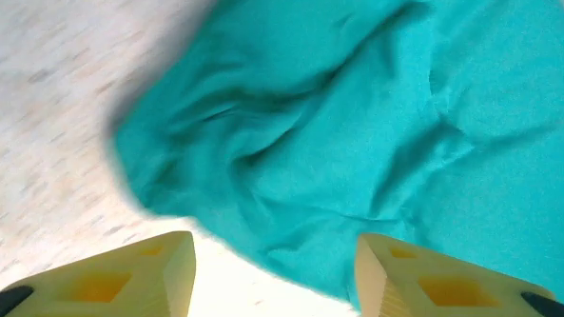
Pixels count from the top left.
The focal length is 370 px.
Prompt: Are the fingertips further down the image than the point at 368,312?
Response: No.

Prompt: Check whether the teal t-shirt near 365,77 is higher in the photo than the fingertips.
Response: Yes.

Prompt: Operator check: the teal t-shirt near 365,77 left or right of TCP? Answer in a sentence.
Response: In the photo, the teal t-shirt near 365,77 is found to the right of the gripper.

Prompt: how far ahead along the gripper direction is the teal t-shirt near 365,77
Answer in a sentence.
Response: The axial distance from the jaws to the teal t-shirt near 365,77 is 6.4 in.

